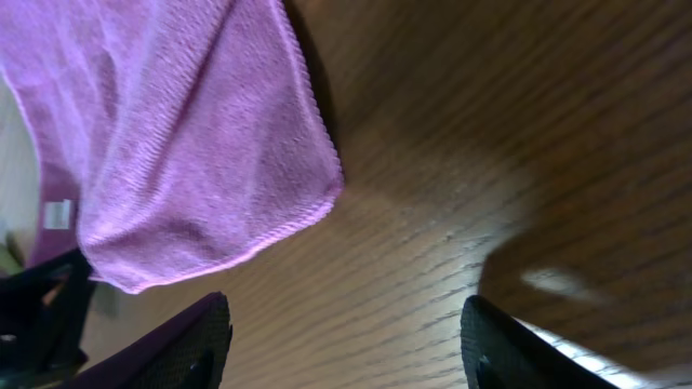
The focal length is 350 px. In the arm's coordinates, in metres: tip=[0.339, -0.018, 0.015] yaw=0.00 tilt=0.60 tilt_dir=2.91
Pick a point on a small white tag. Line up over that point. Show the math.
Small white tag: at (56, 210)
Where the gripper would land: (389, 277)
Error right in the picture ≈ -0.252 m
Error up in the picture ≈ -0.023 m (measured in the arm's xy plane; from this camera angle, the point appears above the landing spot)
Picture right, in the arm's axes = (cos(yaw), sin(yaw)) = (cos(0.00), sin(0.00)) = (1.000, 0.000)
Picture up, in the arm's axes = (-sin(yaw), cos(yaw)) = (0.000, 1.000)
Move = error right · picture right + error up · picture up = -0.252 · (1.000, 0.000) + (-0.023) · (0.000, 1.000) = (-0.252, -0.023) m
Goal = tip + move = (0.339, -0.018) + (-0.252, -0.023) = (0.087, -0.041) m
Length of the move = √((-0.252)² + (-0.023)²) = 0.253 m
Lined up already (within 0.02 m)? 0.253 ≥ 0.02, so no
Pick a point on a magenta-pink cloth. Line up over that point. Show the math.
Magenta-pink cloth: at (159, 84)
Where the gripper would land: (389, 277)
Error right in the picture ≈ -0.086 m
Error up in the picture ≈ 0.062 m
Picture right, in the arm's axes = (cos(yaw), sin(yaw)) = (cos(0.00), sin(0.00)) = (1.000, 0.000)
Picture up, in the arm's axes = (-sin(yaw), cos(yaw)) = (0.000, 1.000)
Move = error right · picture right + error up · picture up = -0.086 · (1.000, 0.000) + 0.062 · (0.000, 1.000) = (-0.086, 0.062) m
Goal = tip + move = (0.339, -0.018) + (-0.086, 0.062) = (0.253, 0.044) m
Length of the move = √((-0.086)² + 0.062²) = 0.106 m
Lined up already (within 0.02 m)? 0.106 ≥ 0.02, so no
